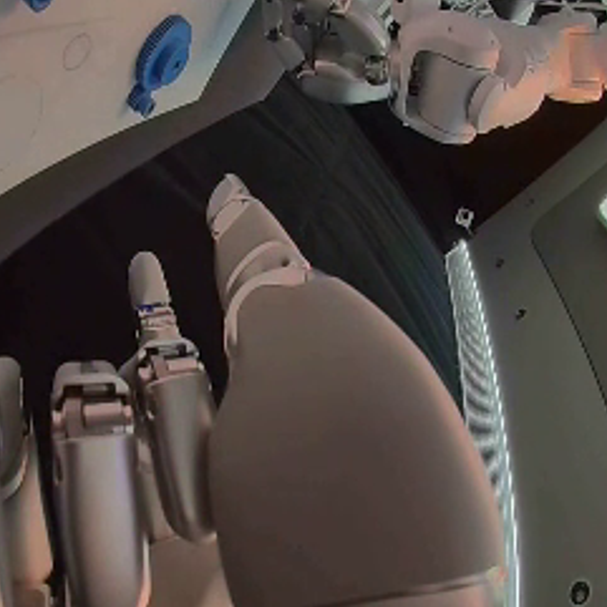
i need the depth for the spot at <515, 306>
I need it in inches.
78.0 in.
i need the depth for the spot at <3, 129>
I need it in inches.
5.6 in.
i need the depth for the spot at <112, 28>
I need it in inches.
7.0 in.
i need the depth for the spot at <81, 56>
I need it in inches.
6.7 in.
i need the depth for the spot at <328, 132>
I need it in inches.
82.7 in.
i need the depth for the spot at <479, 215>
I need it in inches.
111.6 in.
